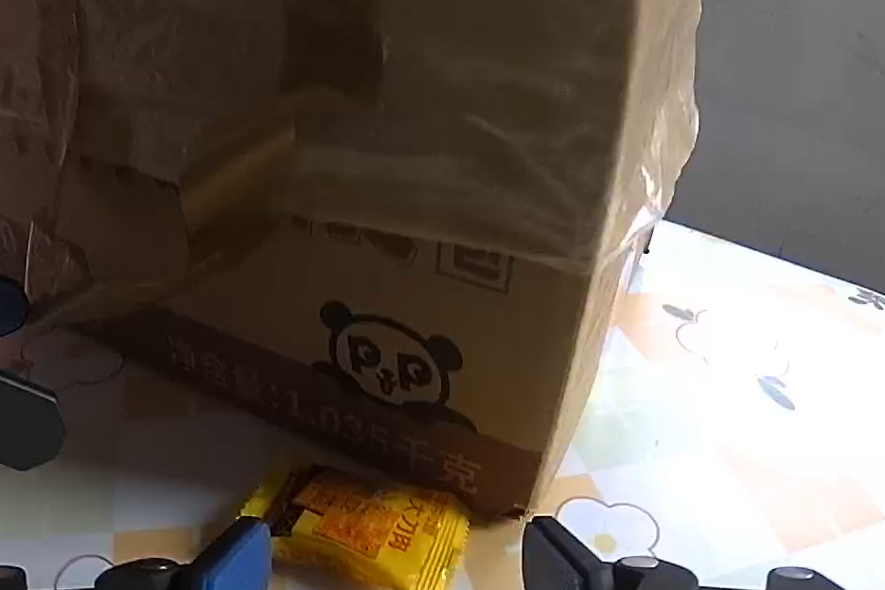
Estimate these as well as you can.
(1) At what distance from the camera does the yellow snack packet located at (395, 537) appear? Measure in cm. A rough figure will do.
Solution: 21 cm.
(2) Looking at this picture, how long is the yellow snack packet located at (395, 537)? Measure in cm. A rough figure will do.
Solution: 7 cm.
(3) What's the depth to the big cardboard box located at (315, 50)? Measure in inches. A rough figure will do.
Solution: 6 in.
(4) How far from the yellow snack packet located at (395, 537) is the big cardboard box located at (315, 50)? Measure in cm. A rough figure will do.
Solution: 14 cm.
